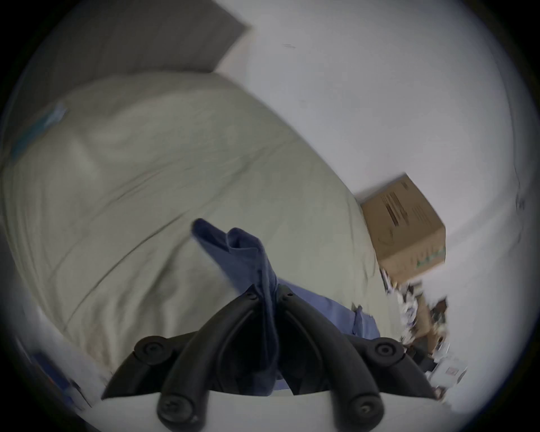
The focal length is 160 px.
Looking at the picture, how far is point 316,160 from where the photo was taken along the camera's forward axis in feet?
2.969

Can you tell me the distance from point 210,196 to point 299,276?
234 mm

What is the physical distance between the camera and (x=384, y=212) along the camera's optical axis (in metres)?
0.985

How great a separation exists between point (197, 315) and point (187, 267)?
63mm

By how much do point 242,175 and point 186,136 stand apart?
157 mm

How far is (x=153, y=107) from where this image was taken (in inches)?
10.10

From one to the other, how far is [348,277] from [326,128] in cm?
90.4

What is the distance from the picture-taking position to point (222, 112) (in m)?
0.449

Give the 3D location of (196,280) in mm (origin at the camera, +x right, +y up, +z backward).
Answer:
(-95, -83, -182)

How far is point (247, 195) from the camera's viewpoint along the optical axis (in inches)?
13.09

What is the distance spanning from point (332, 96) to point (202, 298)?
1119 mm

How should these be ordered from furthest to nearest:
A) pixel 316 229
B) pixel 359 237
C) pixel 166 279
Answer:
pixel 359 237 → pixel 316 229 → pixel 166 279

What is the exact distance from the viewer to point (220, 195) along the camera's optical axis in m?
0.281

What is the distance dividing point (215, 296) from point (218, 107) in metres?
0.564

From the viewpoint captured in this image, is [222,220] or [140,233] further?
[222,220]

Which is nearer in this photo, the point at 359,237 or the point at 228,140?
the point at 228,140

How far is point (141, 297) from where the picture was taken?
0.407 feet

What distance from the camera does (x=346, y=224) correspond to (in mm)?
683

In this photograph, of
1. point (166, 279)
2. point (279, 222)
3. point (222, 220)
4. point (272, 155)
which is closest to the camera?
point (166, 279)

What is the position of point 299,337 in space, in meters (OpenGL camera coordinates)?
(0.014, -0.057, -0.061)

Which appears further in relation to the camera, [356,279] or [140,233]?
[356,279]

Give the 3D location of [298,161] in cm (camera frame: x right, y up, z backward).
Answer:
(12.2, 23.7, -65.6)

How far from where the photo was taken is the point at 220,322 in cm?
6.1
